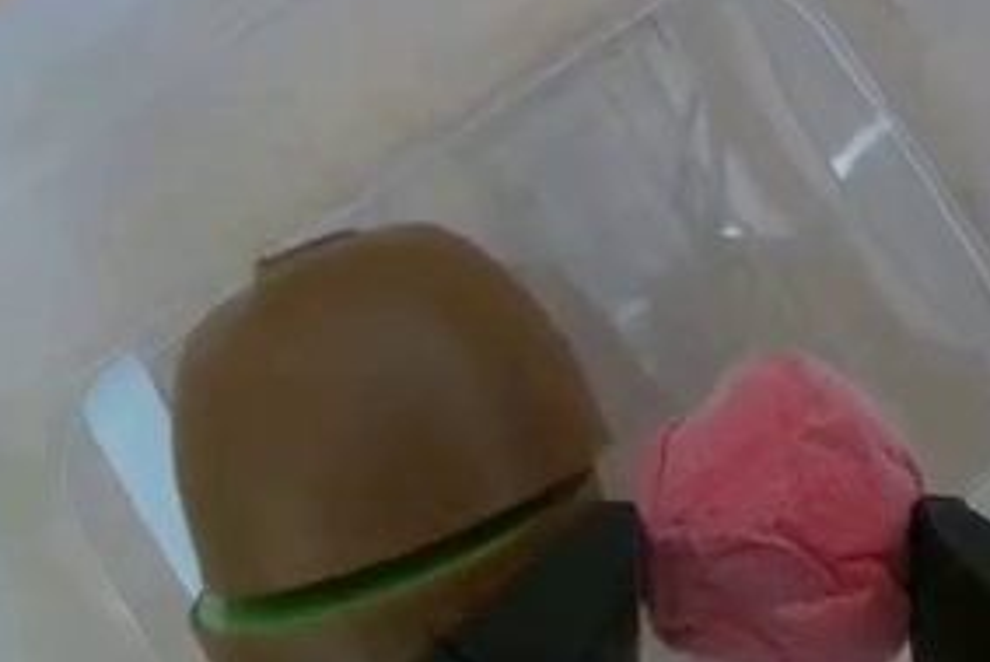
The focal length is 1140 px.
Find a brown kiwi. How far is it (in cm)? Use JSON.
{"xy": [390, 415], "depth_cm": 11.1}
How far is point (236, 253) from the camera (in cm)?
16.1
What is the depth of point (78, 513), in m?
0.165
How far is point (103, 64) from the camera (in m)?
0.162
